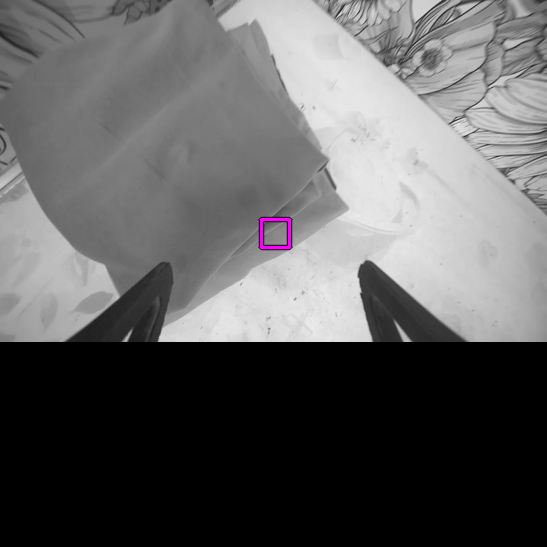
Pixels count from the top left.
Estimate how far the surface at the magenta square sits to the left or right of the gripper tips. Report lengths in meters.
right by 0.010
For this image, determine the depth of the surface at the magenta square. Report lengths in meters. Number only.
0.181
